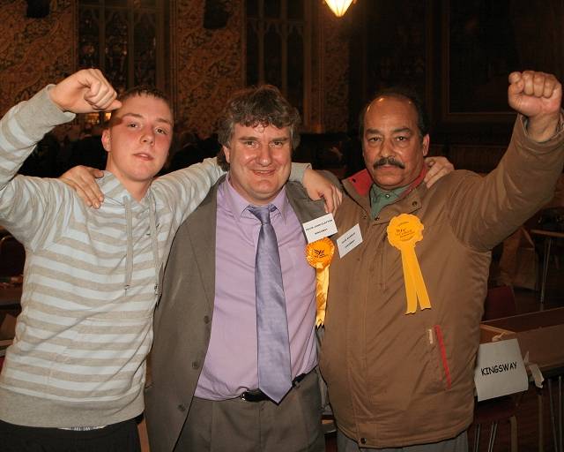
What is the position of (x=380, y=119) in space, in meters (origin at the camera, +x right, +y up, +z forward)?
(0.35, 0.38, 2.45)

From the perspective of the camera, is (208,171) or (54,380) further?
(208,171)

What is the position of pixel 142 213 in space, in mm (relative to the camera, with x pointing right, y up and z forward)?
(-423, 39, 2078)

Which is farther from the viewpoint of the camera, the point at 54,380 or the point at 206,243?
the point at 206,243

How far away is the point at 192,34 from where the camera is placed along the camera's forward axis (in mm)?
13234

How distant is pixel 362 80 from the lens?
14312 millimetres

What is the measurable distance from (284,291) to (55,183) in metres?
0.88

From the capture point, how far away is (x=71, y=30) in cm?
1230

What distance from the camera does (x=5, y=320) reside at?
365 centimetres

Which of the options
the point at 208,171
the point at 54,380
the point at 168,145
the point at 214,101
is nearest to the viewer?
the point at 54,380

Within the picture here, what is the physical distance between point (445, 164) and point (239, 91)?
0.80 m

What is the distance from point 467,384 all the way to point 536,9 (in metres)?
9.56

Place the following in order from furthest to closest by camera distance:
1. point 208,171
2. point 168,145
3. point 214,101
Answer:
point 214,101 → point 208,171 → point 168,145

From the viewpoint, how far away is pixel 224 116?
2.50m

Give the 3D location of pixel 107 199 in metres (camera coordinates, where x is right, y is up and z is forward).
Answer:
(-0.51, 0.08, 2.00)

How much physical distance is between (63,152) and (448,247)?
950cm

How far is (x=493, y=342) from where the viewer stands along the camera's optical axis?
110 inches

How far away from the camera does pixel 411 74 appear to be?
42.3 ft

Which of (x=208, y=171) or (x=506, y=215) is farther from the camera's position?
(x=208, y=171)

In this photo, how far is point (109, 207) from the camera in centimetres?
199

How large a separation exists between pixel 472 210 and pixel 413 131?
0.42 metres

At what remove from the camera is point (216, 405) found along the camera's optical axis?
2.32 meters

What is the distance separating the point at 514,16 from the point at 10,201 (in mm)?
10682
